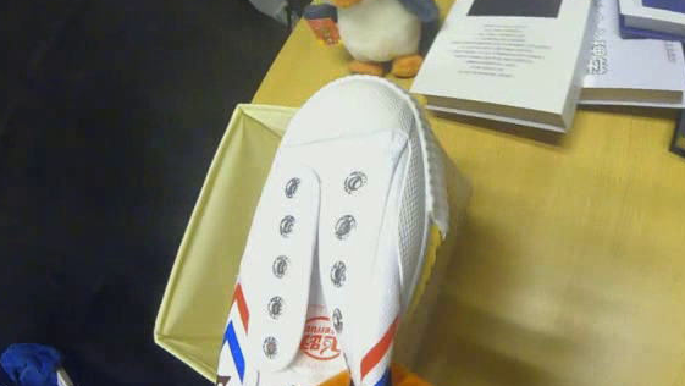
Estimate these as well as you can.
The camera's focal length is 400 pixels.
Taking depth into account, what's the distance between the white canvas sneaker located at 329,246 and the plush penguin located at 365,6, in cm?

36.9 centimetres

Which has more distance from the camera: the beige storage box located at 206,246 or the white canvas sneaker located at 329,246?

the beige storage box

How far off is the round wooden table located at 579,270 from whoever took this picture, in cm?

31.7 centimetres

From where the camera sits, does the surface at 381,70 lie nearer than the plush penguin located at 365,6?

nope

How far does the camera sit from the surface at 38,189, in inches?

27.8 inches

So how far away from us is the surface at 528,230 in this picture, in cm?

35.8 centimetres

